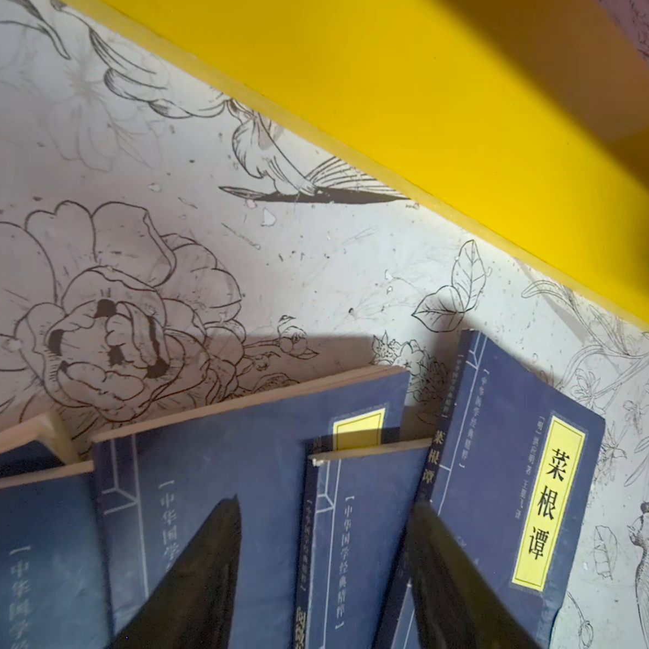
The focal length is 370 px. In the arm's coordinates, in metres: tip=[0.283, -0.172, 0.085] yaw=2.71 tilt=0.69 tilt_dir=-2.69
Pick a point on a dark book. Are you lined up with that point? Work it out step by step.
Dark book: pixel (23, 595)
Where the gripper would land if lowered straight down: (259, 466)
Gap right in the picture ≈ -0.068 m
Gap up in the picture ≈ -0.024 m
Picture right, in the arm's axes = (cos(yaw), sin(yaw)) = (cos(2.71), sin(2.71)) = (-0.908, 0.418)
Picture up, in the arm's axes = (-sin(yaw), cos(yaw)) = (-0.418, -0.908)
Move = gap right · picture right + gap up · picture up = -0.068 · (-0.908, 0.418) + (-0.024) · (-0.418, -0.908) = (0.072, -0.007) m
Goal = tip + move = (0.283, -0.172) + (0.072, -0.007) = (0.355, -0.179) m
Distance to move = √(0.072² + (-0.007)²) = 0.072 m
Lined up (within 0.02 m)? 0.072 ≥ 0.02, so no
